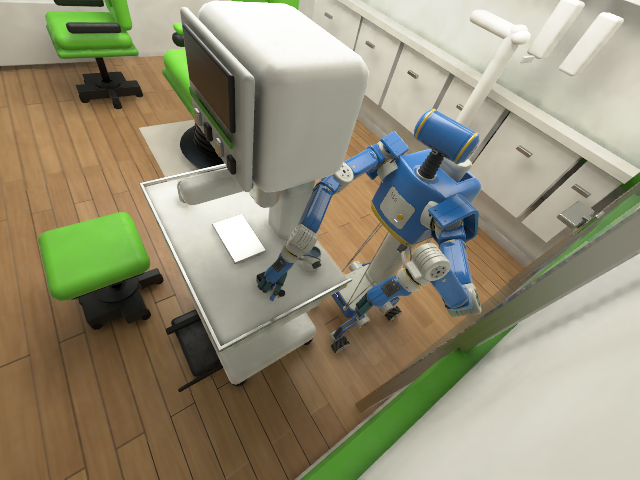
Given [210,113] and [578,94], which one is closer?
[210,113]

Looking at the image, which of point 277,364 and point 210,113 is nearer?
point 210,113

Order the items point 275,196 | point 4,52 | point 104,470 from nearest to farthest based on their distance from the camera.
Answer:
point 275,196
point 104,470
point 4,52

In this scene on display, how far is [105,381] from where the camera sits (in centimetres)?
166.4

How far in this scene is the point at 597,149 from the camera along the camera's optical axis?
6.782 feet

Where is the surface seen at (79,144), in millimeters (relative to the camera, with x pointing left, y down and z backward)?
(2184, -867, -2730)

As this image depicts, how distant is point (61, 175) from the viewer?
247.5cm

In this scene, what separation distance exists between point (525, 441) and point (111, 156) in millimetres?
3330

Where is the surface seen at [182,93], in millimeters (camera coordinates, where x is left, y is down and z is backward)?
(1100, -1172, -2405)

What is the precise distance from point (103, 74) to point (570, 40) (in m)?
4.126

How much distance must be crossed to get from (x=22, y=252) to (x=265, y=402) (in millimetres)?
1906

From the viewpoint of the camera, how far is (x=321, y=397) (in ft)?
6.006

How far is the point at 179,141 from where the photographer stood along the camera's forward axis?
9.869ft

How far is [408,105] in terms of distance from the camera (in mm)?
3125

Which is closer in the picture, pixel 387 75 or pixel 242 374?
pixel 242 374

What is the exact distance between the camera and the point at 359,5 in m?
3.156

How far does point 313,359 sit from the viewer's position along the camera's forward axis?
1.961 metres

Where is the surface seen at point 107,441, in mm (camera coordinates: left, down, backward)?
(1068, 1013, -1511)

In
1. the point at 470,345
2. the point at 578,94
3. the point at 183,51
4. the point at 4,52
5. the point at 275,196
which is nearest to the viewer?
the point at 470,345

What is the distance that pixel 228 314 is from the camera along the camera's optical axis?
1113 mm

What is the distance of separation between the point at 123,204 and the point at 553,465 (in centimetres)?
283.9

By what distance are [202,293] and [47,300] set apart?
4.743 ft

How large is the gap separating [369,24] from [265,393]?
3574 millimetres
